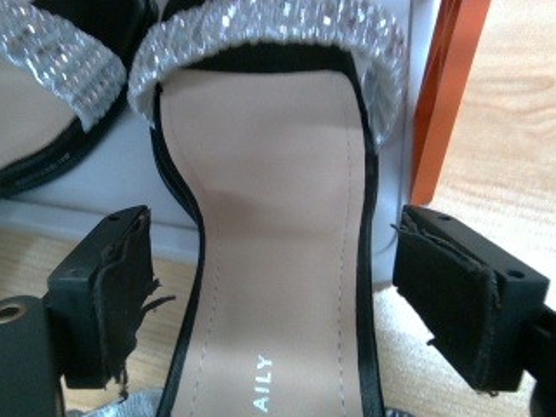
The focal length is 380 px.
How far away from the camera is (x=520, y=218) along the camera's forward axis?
0.473 ft

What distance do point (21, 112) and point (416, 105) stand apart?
165mm

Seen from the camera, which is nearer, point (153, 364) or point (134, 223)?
point (134, 223)

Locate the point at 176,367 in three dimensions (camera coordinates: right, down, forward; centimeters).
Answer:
(-2.5, 3.9, 8.9)

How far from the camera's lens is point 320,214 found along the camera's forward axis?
0.386 ft

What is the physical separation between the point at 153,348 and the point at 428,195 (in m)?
0.111

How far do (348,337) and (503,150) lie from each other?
108 millimetres

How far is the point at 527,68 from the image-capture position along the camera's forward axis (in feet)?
0.556

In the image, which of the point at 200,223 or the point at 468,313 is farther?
the point at 200,223

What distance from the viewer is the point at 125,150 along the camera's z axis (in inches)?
6.21

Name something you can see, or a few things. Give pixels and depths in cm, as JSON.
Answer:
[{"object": "sandal", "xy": [282, 157], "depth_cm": 13.3}]

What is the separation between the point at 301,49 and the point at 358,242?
0.083m

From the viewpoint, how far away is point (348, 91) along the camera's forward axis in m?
0.142

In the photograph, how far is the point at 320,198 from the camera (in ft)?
0.400

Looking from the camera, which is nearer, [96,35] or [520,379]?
[520,379]

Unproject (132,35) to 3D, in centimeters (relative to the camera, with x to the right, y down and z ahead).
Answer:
(-6.5, -7.8, 16.3)

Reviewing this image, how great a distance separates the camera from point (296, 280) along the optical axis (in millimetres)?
102

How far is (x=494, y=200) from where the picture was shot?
0.147 metres
